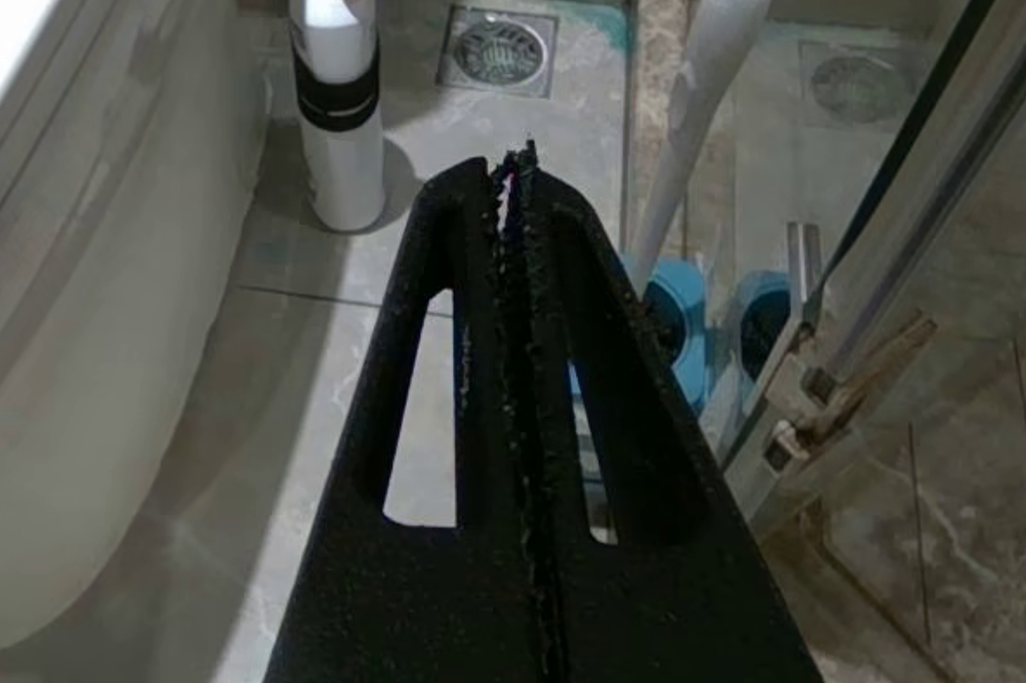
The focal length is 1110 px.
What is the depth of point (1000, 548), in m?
0.70
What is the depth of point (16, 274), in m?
0.42
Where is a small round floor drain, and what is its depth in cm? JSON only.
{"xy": [493, 51], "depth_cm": 97.1}
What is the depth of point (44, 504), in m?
0.63
